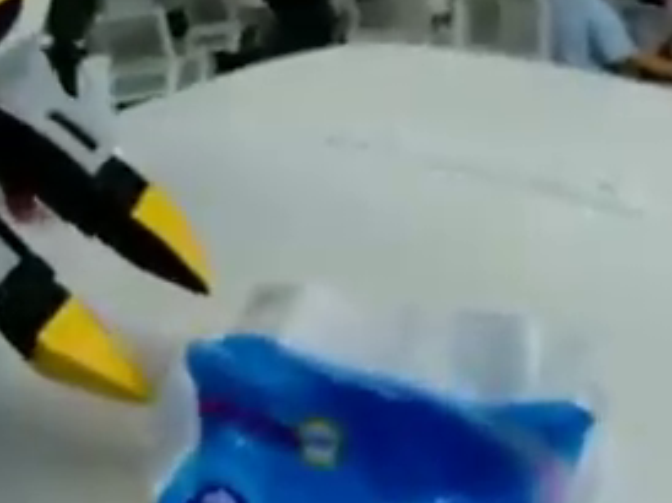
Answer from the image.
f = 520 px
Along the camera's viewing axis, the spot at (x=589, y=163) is 0.407 m out.
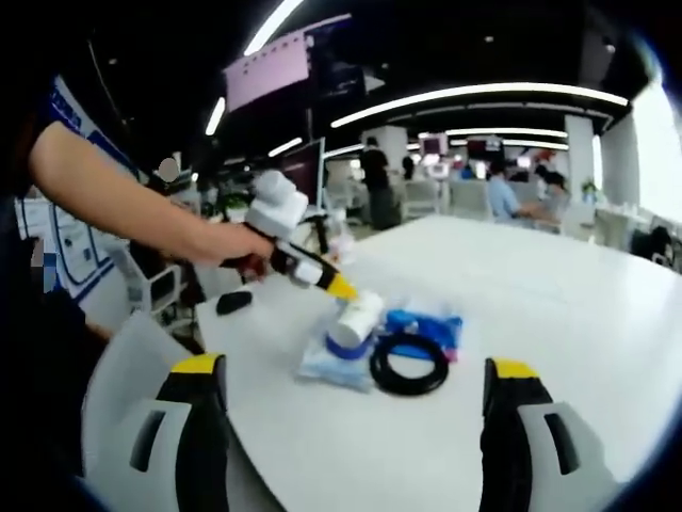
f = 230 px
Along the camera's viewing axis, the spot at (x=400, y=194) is 3.263 m out.
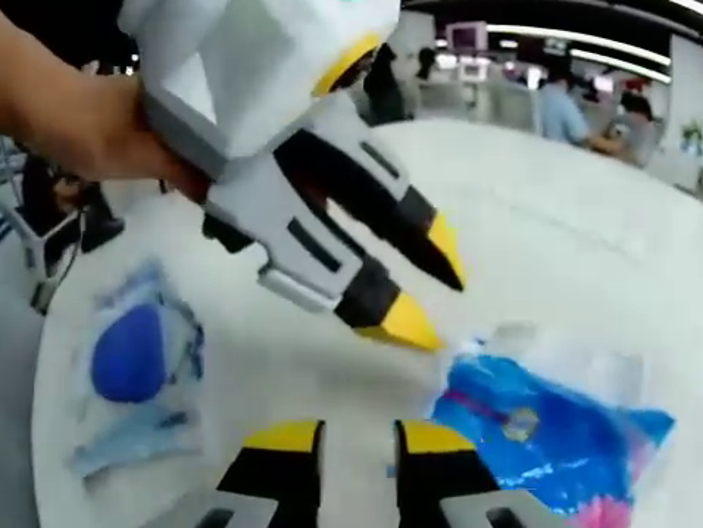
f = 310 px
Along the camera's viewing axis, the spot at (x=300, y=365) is 0.190 m out.
